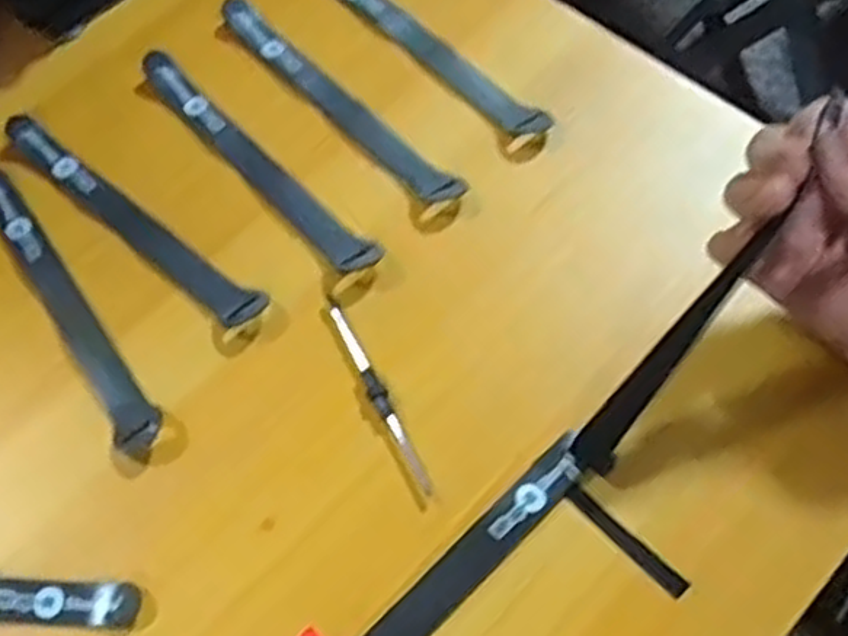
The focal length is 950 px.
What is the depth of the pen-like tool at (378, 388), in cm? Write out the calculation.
Edge pixels: (330, 298), (428, 500)
Real size across the view: about 10.6 cm
Size in the image = sqrt((428 - 330)^2 + (500 - 298)^2) = 225 px
Depth = focal length * real size / size in the image = 950 * 10.6 / 225 = 44.8 cm
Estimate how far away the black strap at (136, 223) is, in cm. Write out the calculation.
Edge pixels: (5, 130), (257, 321)
Real size across the view: about 16.8 cm
Size in the image = sqrt((257 - 5)^2 + (321 - 130)^2) = 316 px
Depth = focal length * real size / size in the image = 950 * 16.8 / 316 = 50.5 cm
